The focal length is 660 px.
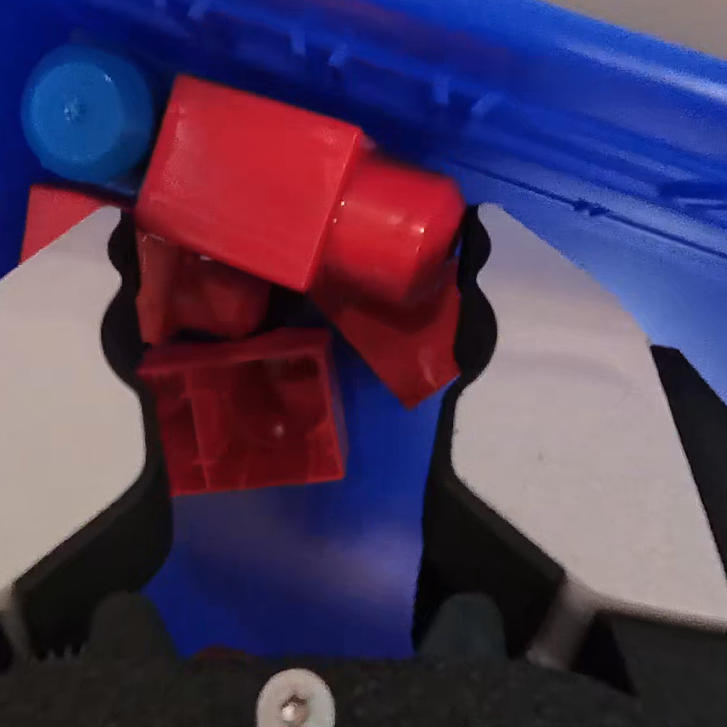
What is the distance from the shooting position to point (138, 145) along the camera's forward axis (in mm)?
118

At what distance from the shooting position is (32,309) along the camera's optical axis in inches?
3.62

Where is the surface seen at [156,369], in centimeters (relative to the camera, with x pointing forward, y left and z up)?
(14.8, 4.9, 0.0)

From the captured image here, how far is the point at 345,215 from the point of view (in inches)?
4.49

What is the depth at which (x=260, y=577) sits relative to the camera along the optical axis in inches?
8.27

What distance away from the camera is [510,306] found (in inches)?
3.89

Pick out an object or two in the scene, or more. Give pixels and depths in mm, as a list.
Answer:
- blue block (83, 109): 113 mm

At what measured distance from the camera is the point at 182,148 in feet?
0.37

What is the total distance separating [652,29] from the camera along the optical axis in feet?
0.53

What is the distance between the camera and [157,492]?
74mm
